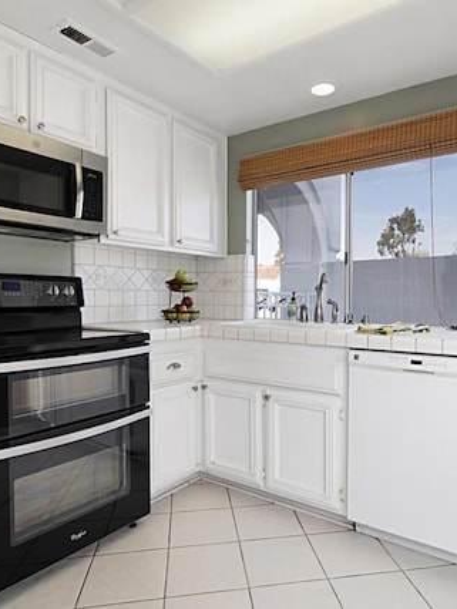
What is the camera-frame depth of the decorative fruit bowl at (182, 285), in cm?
303.5
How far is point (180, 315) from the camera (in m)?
2.90
